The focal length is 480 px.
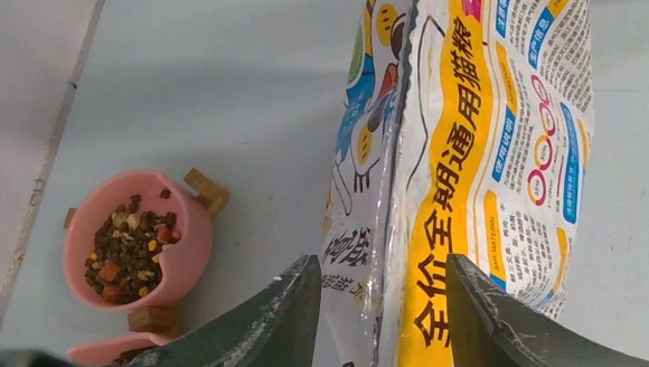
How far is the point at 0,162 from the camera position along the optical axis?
560mm

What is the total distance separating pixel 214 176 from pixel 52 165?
0.218 metres

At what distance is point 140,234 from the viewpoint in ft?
1.510

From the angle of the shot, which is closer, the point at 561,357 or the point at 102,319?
the point at 561,357

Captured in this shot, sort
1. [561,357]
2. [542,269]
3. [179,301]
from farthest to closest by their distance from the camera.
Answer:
[179,301] → [542,269] → [561,357]

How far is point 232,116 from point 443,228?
38.1 centimetres

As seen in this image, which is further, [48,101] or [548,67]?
[48,101]

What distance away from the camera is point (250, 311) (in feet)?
0.327

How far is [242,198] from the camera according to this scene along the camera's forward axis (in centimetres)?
48.4

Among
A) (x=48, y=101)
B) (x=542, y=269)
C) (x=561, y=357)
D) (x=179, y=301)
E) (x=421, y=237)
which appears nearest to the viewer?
(x=561, y=357)

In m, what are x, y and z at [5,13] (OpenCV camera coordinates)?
(-0.339, -0.181, 0.569)

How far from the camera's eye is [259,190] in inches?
18.92

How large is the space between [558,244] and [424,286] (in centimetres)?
10.5

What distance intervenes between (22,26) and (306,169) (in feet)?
1.225

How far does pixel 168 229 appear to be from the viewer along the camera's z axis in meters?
0.457

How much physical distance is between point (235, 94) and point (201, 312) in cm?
22.8

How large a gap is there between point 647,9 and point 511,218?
1.122 ft

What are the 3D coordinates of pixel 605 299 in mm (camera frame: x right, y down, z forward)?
(216, 89, 342)

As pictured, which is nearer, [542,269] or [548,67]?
[542,269]

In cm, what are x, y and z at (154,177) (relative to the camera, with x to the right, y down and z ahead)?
(-15.2, -0.5, 46.1)

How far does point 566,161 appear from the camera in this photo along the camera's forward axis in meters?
0.248

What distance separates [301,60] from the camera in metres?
0.520

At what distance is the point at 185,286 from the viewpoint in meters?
0.439
